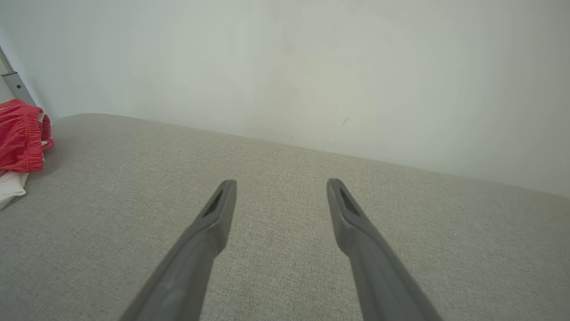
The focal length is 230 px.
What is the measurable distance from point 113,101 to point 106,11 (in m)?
0.25

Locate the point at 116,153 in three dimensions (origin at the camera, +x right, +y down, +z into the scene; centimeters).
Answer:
(-24.9, -1.0, 33.4)

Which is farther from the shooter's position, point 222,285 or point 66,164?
point 66,164

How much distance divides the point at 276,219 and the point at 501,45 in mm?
448

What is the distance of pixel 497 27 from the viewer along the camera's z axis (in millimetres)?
336

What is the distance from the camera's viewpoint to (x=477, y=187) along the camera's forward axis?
0.31 metres

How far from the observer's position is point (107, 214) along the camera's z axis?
234 mm

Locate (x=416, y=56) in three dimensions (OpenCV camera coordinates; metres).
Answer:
(0.230, -0.183, 0.391)

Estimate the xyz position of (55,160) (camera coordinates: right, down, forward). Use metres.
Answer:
(-0.329, 0.000, 0.316)

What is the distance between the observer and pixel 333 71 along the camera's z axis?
0.45 metres

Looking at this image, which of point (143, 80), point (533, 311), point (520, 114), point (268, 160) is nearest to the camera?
point (533, 311)

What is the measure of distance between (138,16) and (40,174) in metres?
0.41

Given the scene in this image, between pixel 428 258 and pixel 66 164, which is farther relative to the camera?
pixel 66 164

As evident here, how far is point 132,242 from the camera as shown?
20.8 cm

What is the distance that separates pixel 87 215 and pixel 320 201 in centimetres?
25.0

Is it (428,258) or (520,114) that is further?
(520,114)

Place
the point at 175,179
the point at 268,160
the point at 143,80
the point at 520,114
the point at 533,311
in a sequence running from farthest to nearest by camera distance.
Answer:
the point at 143,80, the point at 520,114, the point at 268,160, the point at 175,179, the point at 533,311

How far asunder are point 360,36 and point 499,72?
9.51 inches

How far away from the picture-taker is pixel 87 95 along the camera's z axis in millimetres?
698

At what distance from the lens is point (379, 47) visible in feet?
1.31

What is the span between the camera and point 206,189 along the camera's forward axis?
0.27 meters

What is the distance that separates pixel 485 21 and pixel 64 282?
2.005 feet

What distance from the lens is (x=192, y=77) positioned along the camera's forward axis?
549mm
